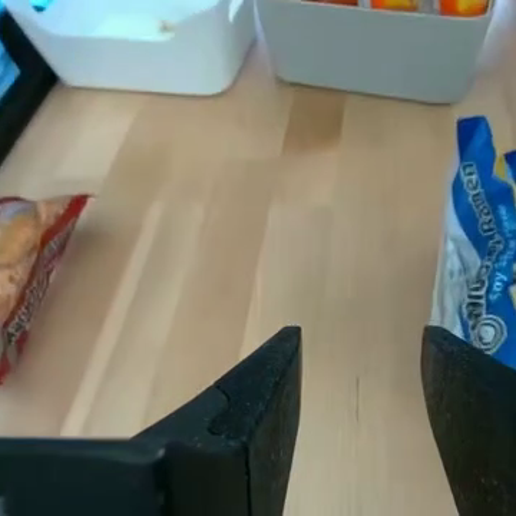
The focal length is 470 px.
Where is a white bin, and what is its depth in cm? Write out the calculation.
Pixel: (142, 45)
Opposite edges: (36, 47), (250, 47)
Apparent size = 250 − 36 = 214 px
True size ≈ 19.0 cm
Distance from the camera = focal length × true size ÷ apparent size = 470 × 19.0 ÷ 214 = 41.7 cm
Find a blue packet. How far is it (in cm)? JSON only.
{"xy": [486, 198], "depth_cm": 20.5}
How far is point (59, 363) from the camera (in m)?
0.288
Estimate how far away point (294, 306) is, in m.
0.302
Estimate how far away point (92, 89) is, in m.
0.445
